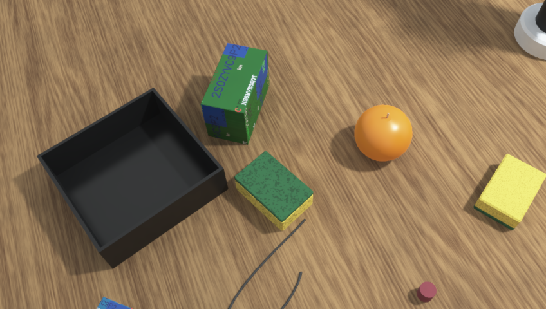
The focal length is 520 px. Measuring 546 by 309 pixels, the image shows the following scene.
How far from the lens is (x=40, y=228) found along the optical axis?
2.298 ft

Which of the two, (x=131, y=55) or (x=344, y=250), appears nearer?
(x=344, y=250)

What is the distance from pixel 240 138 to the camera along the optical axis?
29.50 inches

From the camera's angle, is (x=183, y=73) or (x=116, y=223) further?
(x=183, y=73)

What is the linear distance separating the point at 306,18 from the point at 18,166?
513 mm

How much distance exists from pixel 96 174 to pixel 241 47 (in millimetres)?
276

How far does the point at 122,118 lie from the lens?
2.444 ft

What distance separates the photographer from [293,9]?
2.968 ft

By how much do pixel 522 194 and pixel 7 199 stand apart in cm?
69.4

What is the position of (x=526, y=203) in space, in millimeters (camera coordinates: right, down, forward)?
(324, 63, 666)

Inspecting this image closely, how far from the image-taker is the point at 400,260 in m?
0.66

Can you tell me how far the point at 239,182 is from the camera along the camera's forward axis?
2.263 ft

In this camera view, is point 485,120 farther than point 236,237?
Yes

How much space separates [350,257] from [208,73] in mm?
371

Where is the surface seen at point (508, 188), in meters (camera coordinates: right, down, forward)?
(0.307, 0.044, 0.678)

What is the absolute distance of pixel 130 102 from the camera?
2.415 feet

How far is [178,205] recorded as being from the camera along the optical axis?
664 mm
